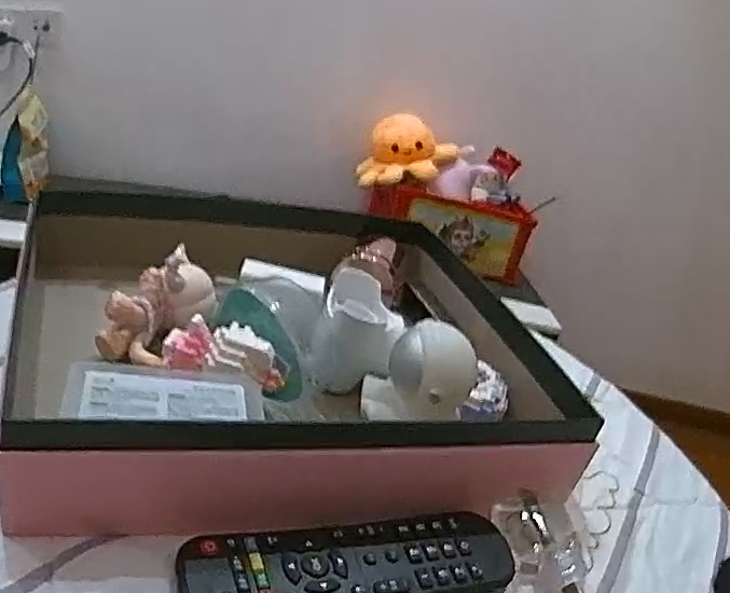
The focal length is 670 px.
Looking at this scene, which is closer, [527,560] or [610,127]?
[527,560]

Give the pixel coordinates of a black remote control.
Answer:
(342, 569)

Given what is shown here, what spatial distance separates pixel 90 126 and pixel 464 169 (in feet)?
2.65

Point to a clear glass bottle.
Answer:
[543, 546]

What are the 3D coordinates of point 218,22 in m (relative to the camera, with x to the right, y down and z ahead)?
(-0.273, -0.589, 1.307)

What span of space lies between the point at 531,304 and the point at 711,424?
3.892 ft

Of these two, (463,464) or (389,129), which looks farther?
(389,129)

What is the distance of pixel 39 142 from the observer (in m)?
1.21

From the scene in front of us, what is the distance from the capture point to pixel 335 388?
354mm

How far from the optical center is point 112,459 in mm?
220

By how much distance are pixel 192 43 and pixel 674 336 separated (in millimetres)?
1554

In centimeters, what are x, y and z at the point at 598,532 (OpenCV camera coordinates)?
(13.4, 11.9, 33.2)

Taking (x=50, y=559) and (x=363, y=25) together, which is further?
(x=363, y=25)

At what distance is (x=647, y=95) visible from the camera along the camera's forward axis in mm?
1539

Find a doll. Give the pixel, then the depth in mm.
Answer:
[159,306], 346 mm

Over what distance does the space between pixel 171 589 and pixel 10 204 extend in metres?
1.18

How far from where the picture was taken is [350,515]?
278mm

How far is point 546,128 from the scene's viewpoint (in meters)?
1.54

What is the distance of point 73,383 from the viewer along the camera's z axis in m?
0.26

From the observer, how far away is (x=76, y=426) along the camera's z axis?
213 mm
